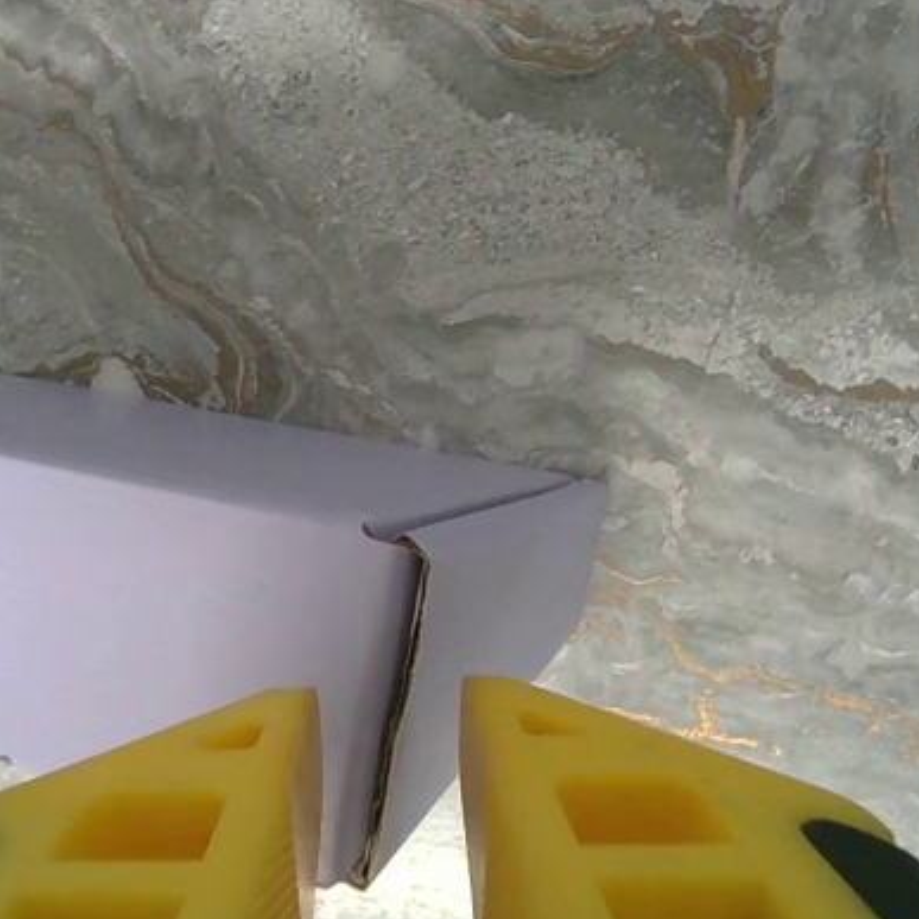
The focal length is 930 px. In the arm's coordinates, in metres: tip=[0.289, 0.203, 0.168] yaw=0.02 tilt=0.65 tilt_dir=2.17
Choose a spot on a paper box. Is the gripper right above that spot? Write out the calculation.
Paper box: at (32, 571)
Spot straight below the gripper: (463, 677)
Error right in the picture ≈ -0.059 m
Error up in the picture ≈ 0.012 m
Picture right, in the arm's axes = (cos(yaw), sin(yaw)) = (cos(0.02), sin(0.02)) = (1.000, 0.020)
Picture up, in the arm's axes = (-sin(yaw), cos(yaw)) = (-0.020, 1.000)
Move = error right × picture right + error up × picture up = -0.059 × (1.000, 0.020) + 0.012 × (-0.020, 1.000) = (-0.059, 0.011) m
Target = tip + move = (0.289, 0.203) + (-0.059, 0.011) = (0.230, 0.214) m
Length of the move = √((-0.059)² + 0.011²) = 0.060 m
Lined up (within 0.02 m)? 0.060 ≥ 0.02, so no
